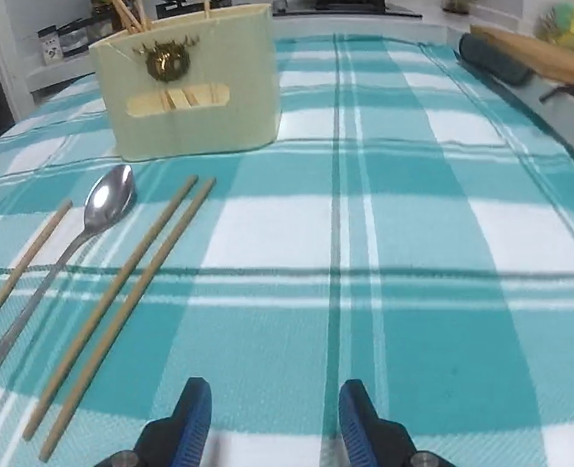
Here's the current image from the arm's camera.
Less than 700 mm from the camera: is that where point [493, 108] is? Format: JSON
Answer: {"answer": true}
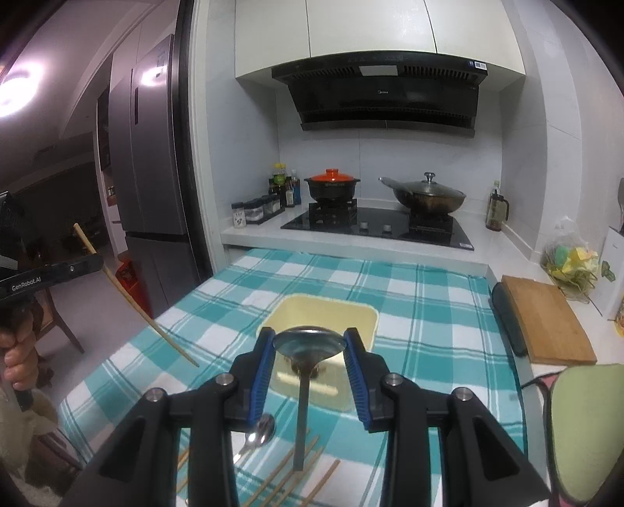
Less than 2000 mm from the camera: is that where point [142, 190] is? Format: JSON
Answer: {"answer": true}
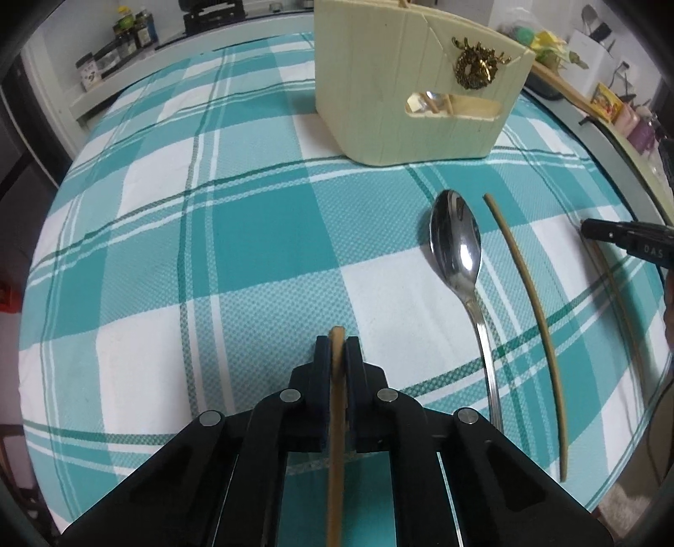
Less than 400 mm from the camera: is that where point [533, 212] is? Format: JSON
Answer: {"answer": true}
